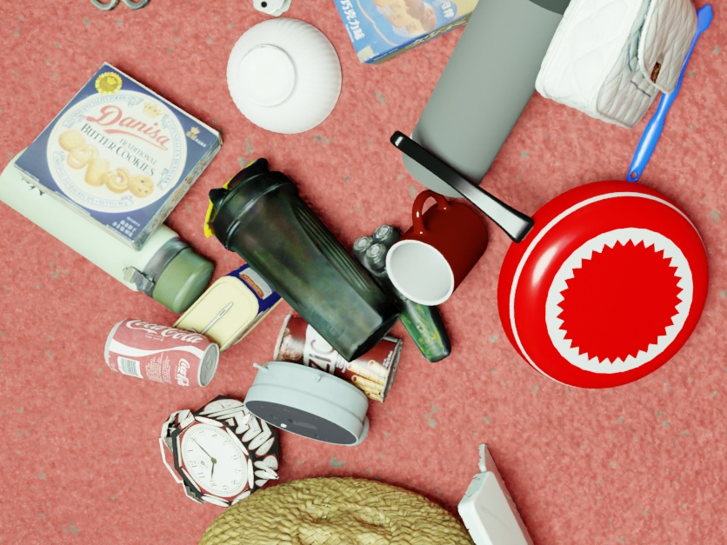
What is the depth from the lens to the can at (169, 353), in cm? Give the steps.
Edges: (105, 342), (217, 366)
Real span across the view ≈ 11.1 cm
Span in pixels = sqrt((217 - 105)^2 + (366 - 342)^2) = 115 px
Focal length ≈ 800 px
Depth = focal length * real span / span in pixels = 800 * 11.1 / 115 = 77.2 cm
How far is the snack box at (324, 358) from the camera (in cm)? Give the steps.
Edges: (279, 333), (395, 371)
Real span across the view ≈ 12.9 cm
Span in pixels = sqrt((395 - 279)^2 + (371 - 333)^2) = 122 px
Depth = focal length * real span / span in pixels = 800 * 12.9 / 122 = 84.6 cm
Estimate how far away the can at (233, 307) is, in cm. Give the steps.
Edges: (180, 328), (246, 263)
Real span across the view ≈ 9.8 cm
Span in pixels = sqrt((246 - 180)^2 + (328 - 263)^2) = 93 px
Depth = focal length * real span / span in pixels = 800 * 9.8 / 93 = 84.3 cm
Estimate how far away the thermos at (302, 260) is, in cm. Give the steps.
Edges: (227, 182), (382, 337)
Real span across the view ≈ 21.9 cm
Span in pixels = sqrt((382 - 227)^2 + (337 - 182)^2) = 219 px
Depth = focal length * real span / span in pixels = 800 * 21.9 / 219 = 80.0 cm
